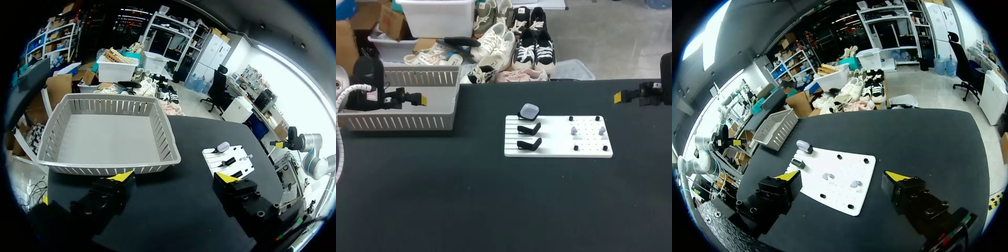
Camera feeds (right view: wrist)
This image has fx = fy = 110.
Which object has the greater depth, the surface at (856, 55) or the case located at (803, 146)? The surface at (856, 55).
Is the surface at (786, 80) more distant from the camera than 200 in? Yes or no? No.
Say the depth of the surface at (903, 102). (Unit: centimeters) 137.1 cm.
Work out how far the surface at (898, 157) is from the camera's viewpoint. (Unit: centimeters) 25.3 cm.
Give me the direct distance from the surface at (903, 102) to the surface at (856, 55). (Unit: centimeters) 91.3 cm.
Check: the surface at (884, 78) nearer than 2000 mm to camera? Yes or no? Yes.
